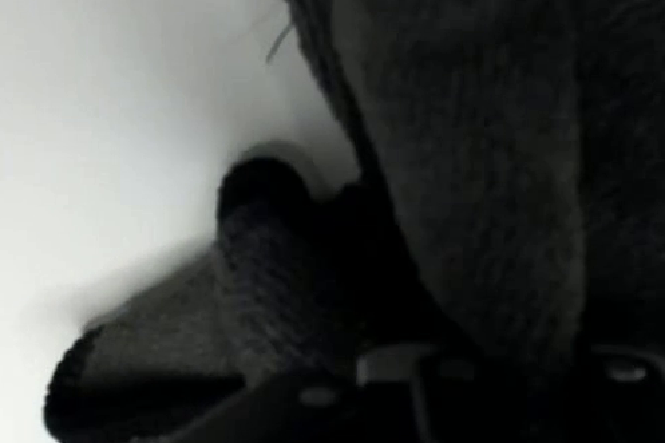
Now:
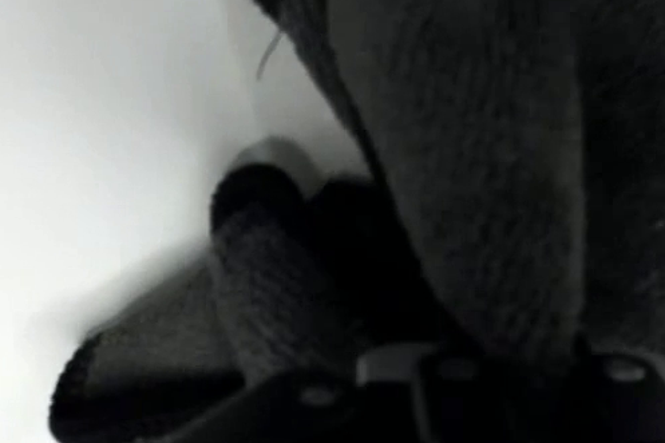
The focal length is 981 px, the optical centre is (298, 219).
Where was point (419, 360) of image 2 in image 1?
on the gripper
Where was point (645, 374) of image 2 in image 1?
on the gripper
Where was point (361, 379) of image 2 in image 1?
on the gripper
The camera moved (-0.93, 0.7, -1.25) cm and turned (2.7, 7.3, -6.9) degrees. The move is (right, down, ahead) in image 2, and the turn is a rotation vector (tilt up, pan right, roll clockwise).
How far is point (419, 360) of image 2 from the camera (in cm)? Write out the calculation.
Match in image 1: it moves with the camera, so can't triangulate
Depth by eye ≈ 13.4 cm
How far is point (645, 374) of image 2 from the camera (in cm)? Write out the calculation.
Match in image 1: it moves with the camera, so can't triangulate
Depth by eye ≈ 12.7 cm
